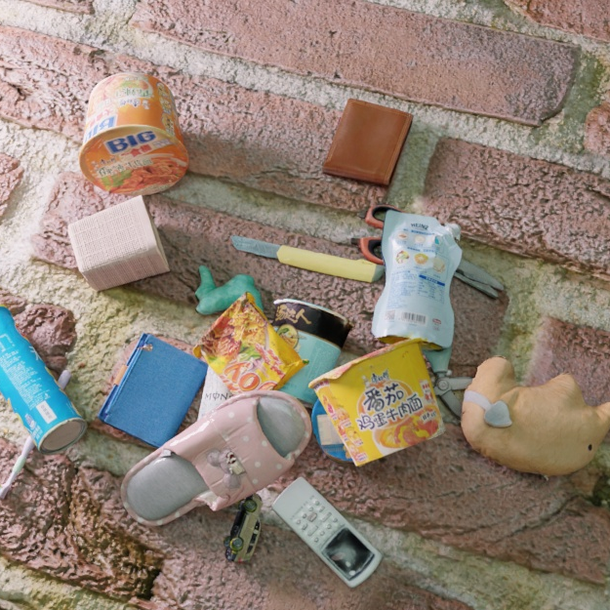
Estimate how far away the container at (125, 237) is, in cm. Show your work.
Edge pixels: (76, 263), (158, 234)
Physical span ~ 11.8 cm
Span in the image = sqrt((158 - 76)**2 + (263 - 234)**2) = 87 px
Focal length ~ 900 px
Distance from the camera = focal length * physical span / span in the image = 900 * 11.8 / 87 = 122.1 cm
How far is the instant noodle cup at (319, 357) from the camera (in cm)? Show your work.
Edge pixels: (310, 302), (310, 405)
Physical span ~ 13.3 cm
Span in the image = 405 - 302 = 103 px
Distance from the camera = focal length * physical span / span in the image = 900 * 13.3 / 103 = 116.2 cm
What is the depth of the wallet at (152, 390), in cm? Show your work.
Edge pixels: (177, 347), (131, 436)
Physical span ~ 13.2 cm
Span in the image = sqrt((177 - 131)**2 + (436 - 347)**2) = 100 px
Distance from the camera = focal length * physical span / span in the image = 900 * 13.2 / 100 = 118.8 cm
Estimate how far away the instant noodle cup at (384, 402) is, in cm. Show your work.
Edge pixels: (314, 390), (430, 344)
Physical span ~ 14.1 cm
Span in the image = sqrt((430 - 314)**2 + (390 - 344)**2) = 125 px
Distance from the camera = focal length * physical span / span in the image = 900 * 14.1 / 125 = 101.5 cm
